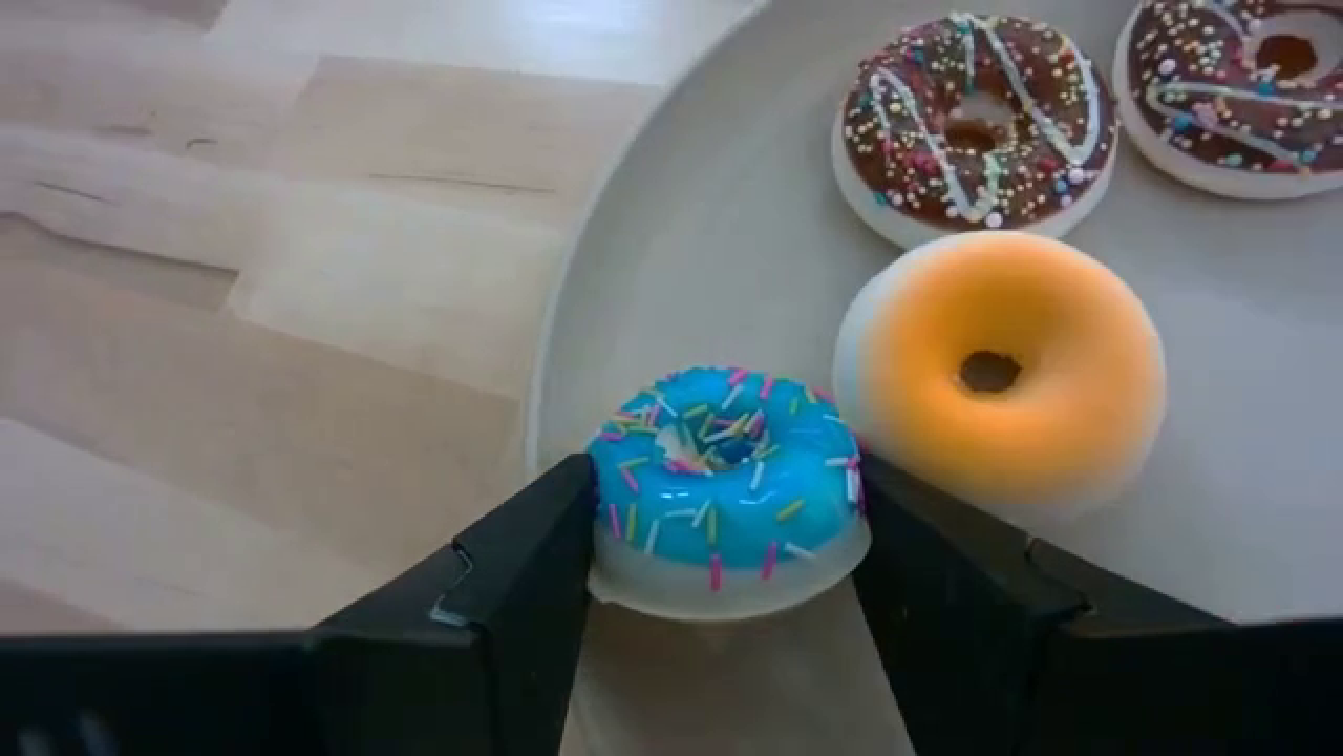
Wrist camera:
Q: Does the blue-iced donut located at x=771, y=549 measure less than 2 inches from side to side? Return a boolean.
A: true
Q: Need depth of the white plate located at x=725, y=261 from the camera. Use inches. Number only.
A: 5.5
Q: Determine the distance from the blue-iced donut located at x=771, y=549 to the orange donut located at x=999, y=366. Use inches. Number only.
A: 2.3
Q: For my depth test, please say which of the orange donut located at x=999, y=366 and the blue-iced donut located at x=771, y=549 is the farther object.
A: orange donut
